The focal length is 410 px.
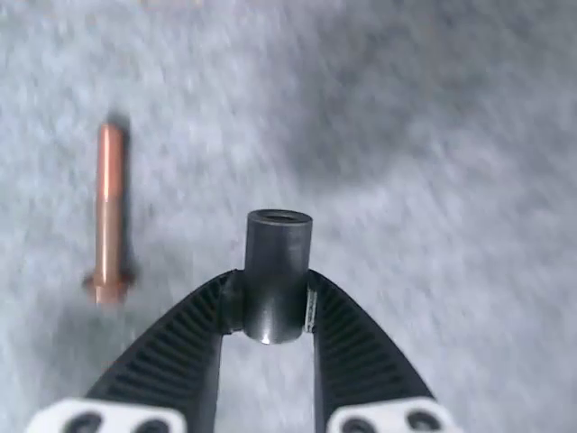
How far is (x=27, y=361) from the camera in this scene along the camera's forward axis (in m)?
0.20

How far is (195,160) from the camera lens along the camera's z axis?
156 millimetres

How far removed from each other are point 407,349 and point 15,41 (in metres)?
0.20

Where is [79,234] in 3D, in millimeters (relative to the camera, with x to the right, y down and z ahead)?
(-91, 7, 171)

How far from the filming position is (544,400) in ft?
0.65

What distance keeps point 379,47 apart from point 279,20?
0.114 ft

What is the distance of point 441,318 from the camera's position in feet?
0.59

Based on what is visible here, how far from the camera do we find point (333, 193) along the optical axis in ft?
0.52

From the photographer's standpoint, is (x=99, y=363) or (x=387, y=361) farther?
(x=99, y=363)

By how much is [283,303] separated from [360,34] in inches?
3.61

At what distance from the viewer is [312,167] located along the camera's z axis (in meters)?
0.15

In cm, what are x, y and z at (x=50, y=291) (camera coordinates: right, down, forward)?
(-11.0, 3.4, 18.3)

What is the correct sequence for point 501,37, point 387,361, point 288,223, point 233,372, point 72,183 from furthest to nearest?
point 233,372 → point 72,183 → point 501,37 → point 288,223 → point 387,361

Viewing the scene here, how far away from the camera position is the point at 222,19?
0.449 ft

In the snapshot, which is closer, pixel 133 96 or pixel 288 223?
pixel 288 223

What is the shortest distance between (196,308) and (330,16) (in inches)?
4.00

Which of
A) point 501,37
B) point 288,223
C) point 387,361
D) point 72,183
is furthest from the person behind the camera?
point 72,183

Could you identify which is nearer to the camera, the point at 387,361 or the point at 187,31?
the point at 387,361

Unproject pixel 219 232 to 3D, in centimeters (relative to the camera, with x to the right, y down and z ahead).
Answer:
(-3.2, 0.6, 16.8)

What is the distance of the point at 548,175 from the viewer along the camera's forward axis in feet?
0.50

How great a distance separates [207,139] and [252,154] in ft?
0.06

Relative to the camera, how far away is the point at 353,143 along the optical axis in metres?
0.15

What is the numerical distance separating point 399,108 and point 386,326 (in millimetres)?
96
